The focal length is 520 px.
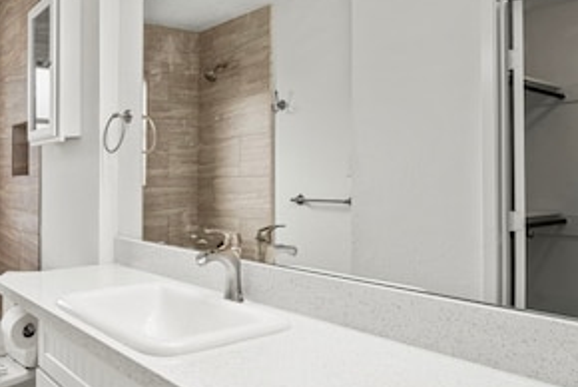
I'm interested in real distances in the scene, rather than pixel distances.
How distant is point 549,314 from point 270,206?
741 millimetres

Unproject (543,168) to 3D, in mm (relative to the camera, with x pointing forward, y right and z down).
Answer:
(1066, 434, -46)

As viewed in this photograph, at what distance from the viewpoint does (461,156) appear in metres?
1.15

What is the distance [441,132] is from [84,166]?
148 centimetres

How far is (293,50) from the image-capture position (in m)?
1.48

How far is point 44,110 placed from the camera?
7.09ft

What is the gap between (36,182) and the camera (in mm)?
2487

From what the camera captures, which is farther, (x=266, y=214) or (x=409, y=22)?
(x=266, y=214)

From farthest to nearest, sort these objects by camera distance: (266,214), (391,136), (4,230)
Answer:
(4,230) → (266,214) → (391,136)

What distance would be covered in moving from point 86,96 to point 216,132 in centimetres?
72

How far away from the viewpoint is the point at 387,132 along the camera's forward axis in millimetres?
1262

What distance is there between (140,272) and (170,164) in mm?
413

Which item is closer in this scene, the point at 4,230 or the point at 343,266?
the point at 343,266

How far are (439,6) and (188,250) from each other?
3.34 ft

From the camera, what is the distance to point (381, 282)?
1.22 meters

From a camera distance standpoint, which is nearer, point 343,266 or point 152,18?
point 343,266

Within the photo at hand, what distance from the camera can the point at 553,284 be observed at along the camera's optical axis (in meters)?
1.02

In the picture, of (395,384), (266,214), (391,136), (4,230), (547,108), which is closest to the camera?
(395,384)

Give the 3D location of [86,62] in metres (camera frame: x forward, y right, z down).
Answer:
(2.07, -0.87, -0.56)

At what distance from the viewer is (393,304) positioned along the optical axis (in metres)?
1.15

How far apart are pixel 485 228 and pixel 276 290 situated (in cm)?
52

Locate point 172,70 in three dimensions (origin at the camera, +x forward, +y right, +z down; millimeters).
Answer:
(1851, -439, -453)

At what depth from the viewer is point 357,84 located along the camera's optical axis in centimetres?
133
